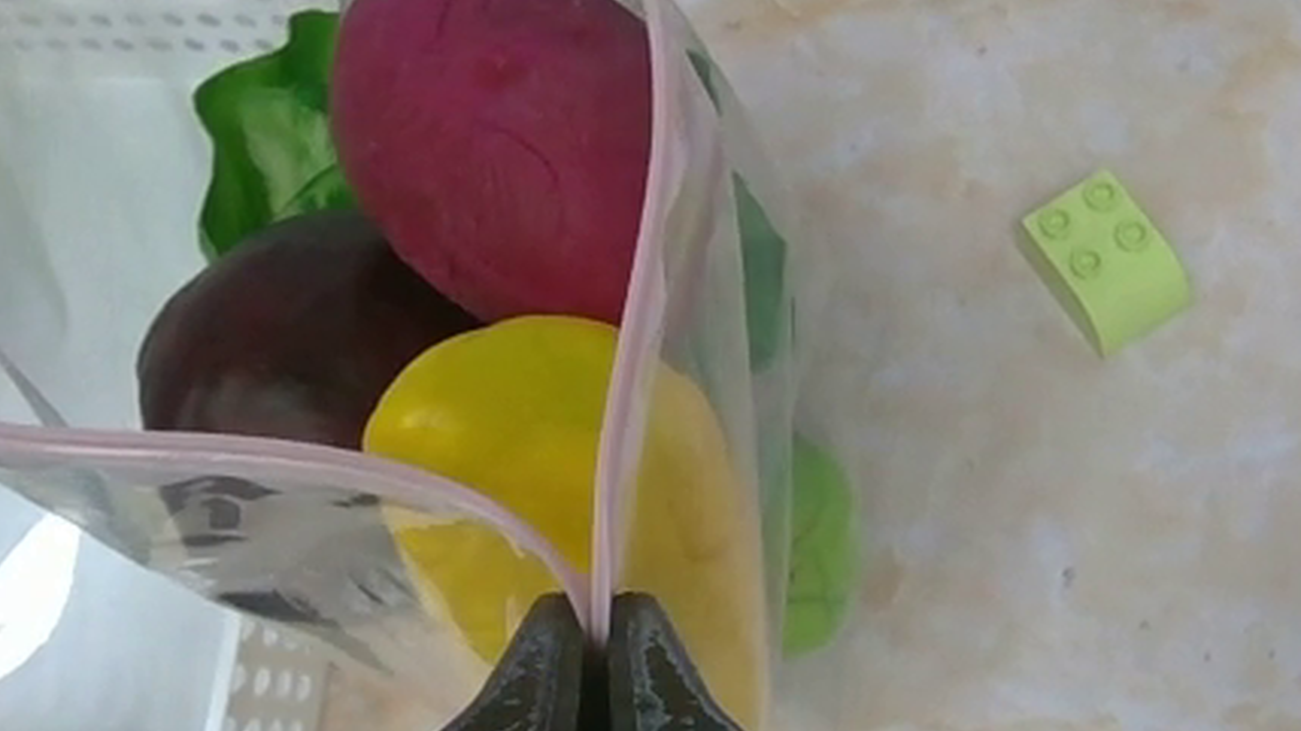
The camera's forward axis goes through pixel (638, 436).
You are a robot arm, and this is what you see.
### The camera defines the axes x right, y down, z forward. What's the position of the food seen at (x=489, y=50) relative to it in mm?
(-20, -52, 178)

